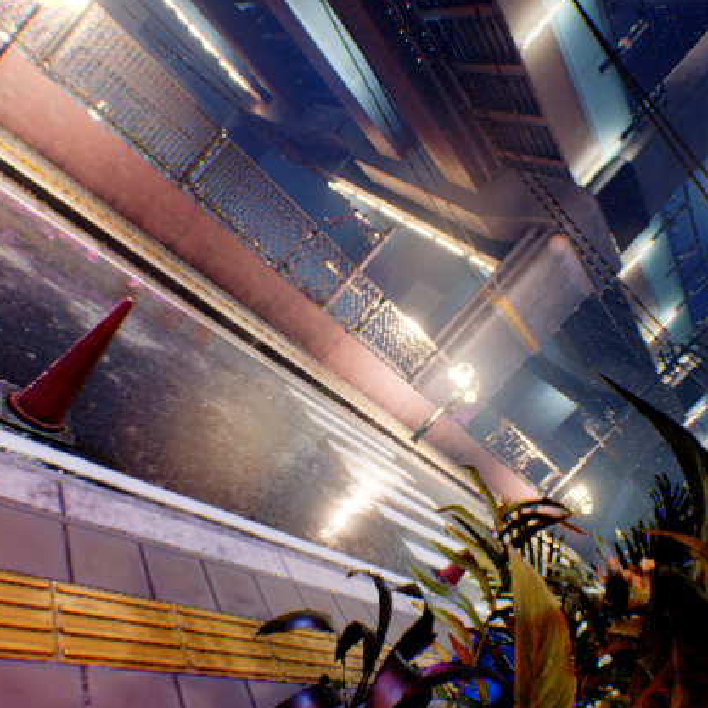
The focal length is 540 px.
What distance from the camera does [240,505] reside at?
4.01 meters

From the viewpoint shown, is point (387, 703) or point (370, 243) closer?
point (387, 703)

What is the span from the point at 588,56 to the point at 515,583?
1775 centimetres

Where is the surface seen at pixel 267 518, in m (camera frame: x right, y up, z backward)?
(-0.66, -1.29, -4.15)

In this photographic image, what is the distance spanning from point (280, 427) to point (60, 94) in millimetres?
6175

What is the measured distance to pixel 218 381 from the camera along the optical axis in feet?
21.1

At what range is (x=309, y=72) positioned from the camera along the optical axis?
2955 cm

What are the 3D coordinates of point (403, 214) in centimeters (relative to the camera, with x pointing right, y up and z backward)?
(235, 621, -2533)

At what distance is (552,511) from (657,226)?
40.3ft

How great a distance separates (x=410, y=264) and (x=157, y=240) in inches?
1103

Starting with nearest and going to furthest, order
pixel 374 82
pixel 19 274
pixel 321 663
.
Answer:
1. pixel 321 663
2. pixel 19 274
3. pixel 374 82

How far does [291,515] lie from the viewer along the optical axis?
454 centimetres

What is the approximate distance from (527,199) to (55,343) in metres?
17.3

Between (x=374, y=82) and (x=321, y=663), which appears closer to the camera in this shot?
(x=321, y=663)

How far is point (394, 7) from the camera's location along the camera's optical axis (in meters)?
15.8

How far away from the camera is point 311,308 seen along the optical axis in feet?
40.6

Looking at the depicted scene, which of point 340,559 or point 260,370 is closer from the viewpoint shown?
point 340,559

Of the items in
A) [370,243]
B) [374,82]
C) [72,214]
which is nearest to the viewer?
[72,214]

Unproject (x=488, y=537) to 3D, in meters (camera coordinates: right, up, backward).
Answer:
(0.51, -0.70, -1.98)

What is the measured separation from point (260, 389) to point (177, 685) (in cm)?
579

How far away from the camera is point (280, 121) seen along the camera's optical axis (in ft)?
114

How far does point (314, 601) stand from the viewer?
3082mm

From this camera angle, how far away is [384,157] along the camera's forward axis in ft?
83.4
